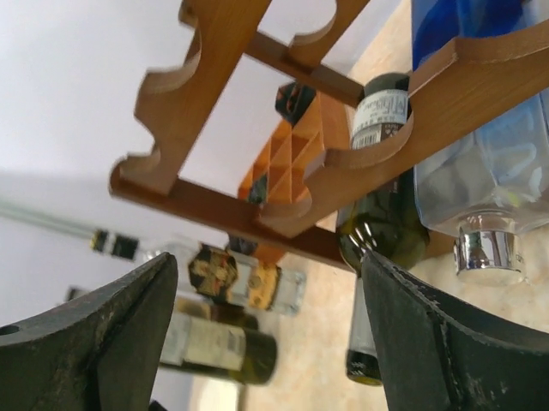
Which edge of the image, left or right, is the gripper closer to than the bottle at pixel (x=487, y=181) is?
(1) left
(2) right
1
If grasping right here misses the bottle at pixel (x=487, y=181), was the gripper too far to the left or right in the camera view?
(1) left
(2) right
1
